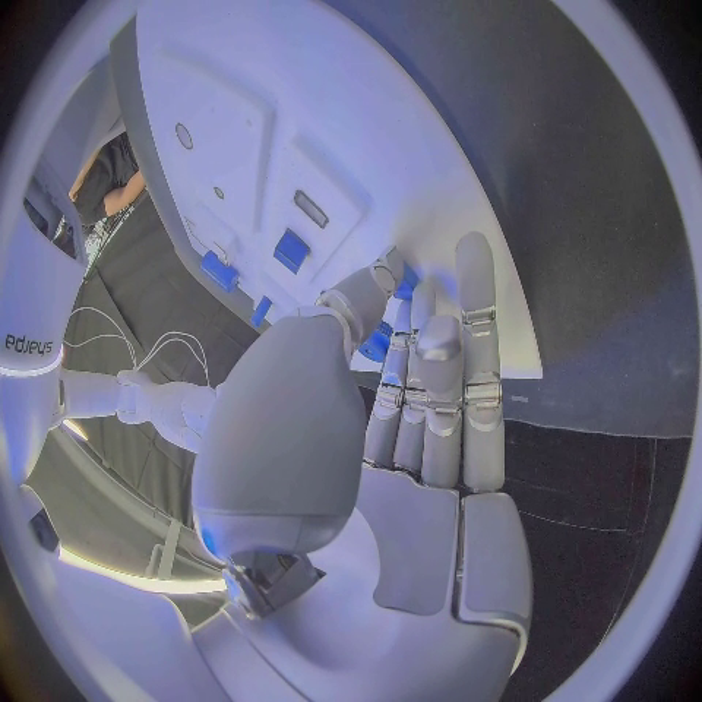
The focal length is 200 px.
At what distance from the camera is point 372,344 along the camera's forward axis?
0.639 feet

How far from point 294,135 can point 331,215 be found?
0.043m

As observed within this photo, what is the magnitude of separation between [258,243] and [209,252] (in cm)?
13.6

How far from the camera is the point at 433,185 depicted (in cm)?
7.4

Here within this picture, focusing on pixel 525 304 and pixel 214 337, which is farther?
pixel 214 337

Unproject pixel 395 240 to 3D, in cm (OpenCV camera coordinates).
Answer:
(2.4, -5.3, 11.0)

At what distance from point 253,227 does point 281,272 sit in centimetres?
6.1

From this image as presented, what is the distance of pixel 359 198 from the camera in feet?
0.310

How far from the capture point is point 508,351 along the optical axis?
0.133m

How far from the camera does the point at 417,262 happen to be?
0.377 feet

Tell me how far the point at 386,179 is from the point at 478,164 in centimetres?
4.3

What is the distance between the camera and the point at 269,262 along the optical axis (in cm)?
20.1

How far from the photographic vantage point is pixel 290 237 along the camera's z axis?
130 mm

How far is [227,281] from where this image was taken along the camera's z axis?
26.1 cm

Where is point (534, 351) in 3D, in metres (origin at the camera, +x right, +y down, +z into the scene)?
(0.138, 0.000, 0.117)

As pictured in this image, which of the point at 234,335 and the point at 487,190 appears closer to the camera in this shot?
the point at 487,190

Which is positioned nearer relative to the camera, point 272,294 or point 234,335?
point 272,294

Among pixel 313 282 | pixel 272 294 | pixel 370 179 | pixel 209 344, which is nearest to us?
pixel 370 179

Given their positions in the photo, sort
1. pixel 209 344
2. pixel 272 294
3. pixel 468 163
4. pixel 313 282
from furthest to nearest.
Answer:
pixel 209 344
pixel 272 294
pixel 313 282
pixel 468 163

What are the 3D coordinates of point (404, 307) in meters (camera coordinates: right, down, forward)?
(0.033, -0.024, 0.130)

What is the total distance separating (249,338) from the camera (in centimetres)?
105.4

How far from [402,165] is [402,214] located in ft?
0.073

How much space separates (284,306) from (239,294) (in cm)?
23.9
